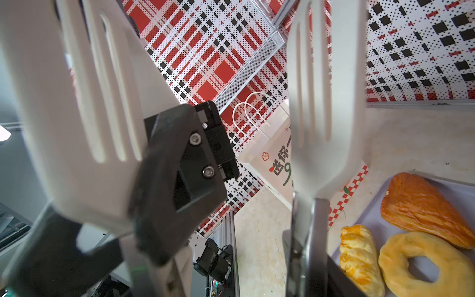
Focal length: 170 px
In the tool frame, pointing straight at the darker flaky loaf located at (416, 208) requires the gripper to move down.
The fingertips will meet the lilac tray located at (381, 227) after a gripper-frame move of 28 centimetres right, 20 centimetres down and 16 centimetres forward.
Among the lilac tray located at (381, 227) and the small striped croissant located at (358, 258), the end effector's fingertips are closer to the small striped croissant.
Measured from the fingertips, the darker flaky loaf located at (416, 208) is 35 centimetres away.
